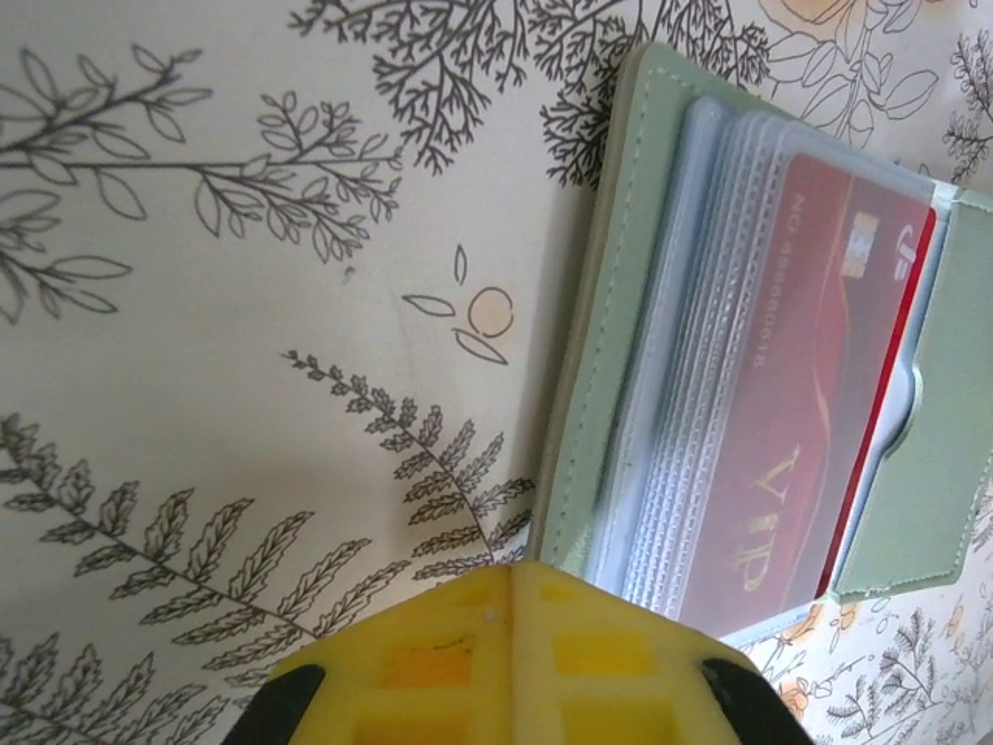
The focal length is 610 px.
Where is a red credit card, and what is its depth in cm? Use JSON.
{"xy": [849, 239], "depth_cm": 10.5}
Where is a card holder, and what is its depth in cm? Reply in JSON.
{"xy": [947, 443], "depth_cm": 16.6}
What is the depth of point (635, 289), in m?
0.091
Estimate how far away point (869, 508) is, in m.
0.156
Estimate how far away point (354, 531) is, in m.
0.083
